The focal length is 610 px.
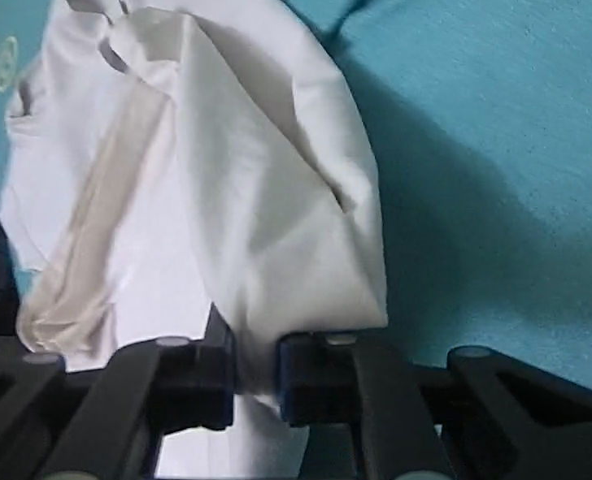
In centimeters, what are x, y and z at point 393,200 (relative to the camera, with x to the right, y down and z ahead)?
(3.5, -1.4, 21.7)

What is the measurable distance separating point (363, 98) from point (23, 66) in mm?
515

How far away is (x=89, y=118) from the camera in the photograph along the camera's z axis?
0.38 meters

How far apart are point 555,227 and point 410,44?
0.09 m

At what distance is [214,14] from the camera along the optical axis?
10.75 inches

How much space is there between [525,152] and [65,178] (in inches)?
12.36

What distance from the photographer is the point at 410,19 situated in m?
0.21

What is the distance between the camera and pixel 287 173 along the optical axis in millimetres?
171

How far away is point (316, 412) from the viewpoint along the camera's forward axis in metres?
0.10

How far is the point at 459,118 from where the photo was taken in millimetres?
198

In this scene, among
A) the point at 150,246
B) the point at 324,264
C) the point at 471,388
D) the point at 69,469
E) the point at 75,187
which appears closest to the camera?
the point at 69,469

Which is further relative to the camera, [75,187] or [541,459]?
[75,187]

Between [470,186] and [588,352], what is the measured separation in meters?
0.07

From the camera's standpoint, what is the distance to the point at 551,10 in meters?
0.17

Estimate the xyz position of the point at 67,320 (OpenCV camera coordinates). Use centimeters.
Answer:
(-13.3, 5.0, 33.7)

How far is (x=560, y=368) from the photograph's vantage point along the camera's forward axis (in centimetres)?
16.6

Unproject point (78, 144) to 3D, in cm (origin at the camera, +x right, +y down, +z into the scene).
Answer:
(-14.4, -6.2, 38.1)

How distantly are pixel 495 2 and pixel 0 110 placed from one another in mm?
643

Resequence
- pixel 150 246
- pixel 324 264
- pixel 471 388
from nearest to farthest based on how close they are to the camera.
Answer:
pixel 471 388
pixel 324 264
pixel 150 246

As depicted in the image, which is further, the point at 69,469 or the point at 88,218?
the point at 88,218

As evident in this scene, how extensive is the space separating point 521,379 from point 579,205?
97 millimetres

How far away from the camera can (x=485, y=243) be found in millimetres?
189
